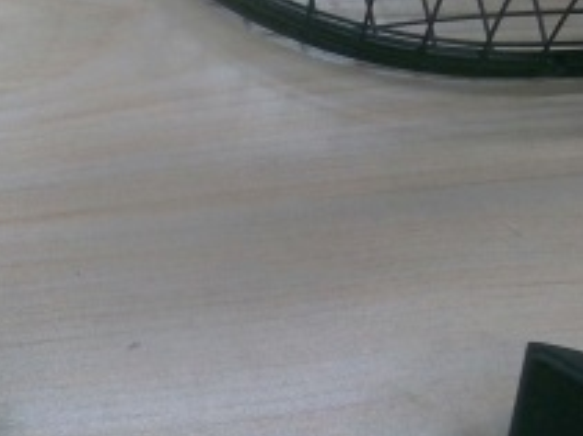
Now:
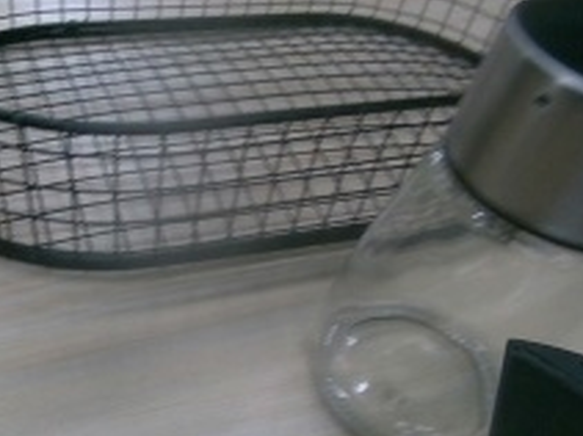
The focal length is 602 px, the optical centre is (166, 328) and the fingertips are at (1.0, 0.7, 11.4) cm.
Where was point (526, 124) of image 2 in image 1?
out of view
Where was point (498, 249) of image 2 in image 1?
out of view
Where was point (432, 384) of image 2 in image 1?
out of view
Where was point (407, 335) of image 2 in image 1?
out of view
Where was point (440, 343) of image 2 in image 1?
out of view
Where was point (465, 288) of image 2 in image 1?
out of view
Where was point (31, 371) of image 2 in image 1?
[347, 203]
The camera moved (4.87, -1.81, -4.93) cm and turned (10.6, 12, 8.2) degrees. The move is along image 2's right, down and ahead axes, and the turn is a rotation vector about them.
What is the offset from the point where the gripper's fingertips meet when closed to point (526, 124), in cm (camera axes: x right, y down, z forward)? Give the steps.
In image 1: out of view, so can't triangulate
Estimated depth ≈ 10.6 cm
Right of the camera = (x − centre x) × depth / focal length = (526 − 166) × 10.6 / 602 = 6.3 cm
Down from the camera = (y − centre y) × depth / focal length = (124 − 328) × 10.6 / 602 = -3.6 cm
Offset = (right, down, depth) − fingertips = (6.3, -3.6, 10.6) − (1.0, 0.7, 11.4) = (5.3, -4.3, -0.8) cm
Would closing now pinch that exact spot? no
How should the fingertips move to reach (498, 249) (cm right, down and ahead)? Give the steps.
In image 1: out of view, so can't triangulate
Estimated depth ≈ 12.0 cm
Right of the camera = (x − centre x) × depth / focal length = (498 − 166) × 12.0 / 602 = 6.6 cm
Down from the camera = (y − centre y) × depth / focal length = (249 − 328) × 12.0 / 602 = -1.6 cm
Offset = (right, down, depth) − fingertips = (6.6, -1.6, 12.0) − (1.0, 0.7, 11.4) = (5.6, -2.3, 0.6) cm
Would closing now pinch that exact spot? no
